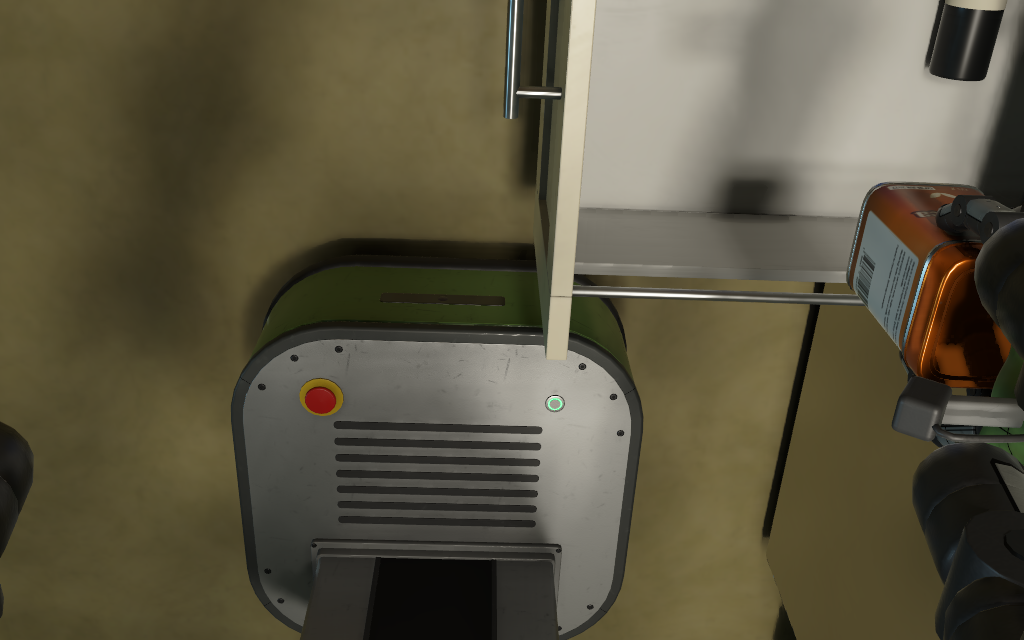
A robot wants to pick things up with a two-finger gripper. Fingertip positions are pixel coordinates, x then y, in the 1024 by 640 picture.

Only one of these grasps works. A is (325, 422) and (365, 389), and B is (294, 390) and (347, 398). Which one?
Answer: B

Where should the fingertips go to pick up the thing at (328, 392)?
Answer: [[283, 396], [356, 399]]

